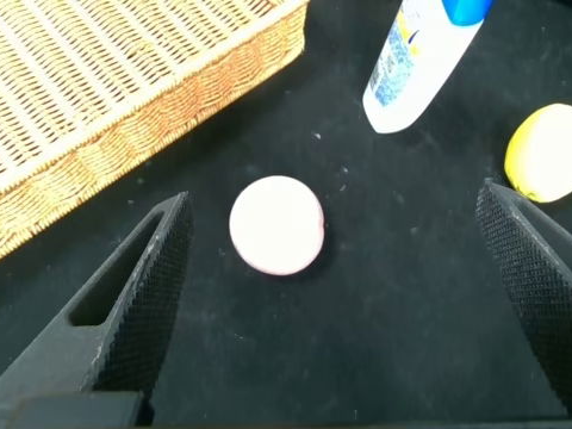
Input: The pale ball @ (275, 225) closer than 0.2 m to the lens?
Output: No.
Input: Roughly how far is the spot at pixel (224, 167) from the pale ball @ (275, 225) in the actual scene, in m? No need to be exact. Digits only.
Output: 0.08
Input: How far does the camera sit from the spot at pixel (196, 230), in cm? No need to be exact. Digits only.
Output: 29
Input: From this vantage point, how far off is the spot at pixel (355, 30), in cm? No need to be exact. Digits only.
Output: 36
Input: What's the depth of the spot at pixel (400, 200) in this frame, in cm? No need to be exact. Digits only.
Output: 31
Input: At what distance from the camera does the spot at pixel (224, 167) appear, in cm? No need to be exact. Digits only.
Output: 31
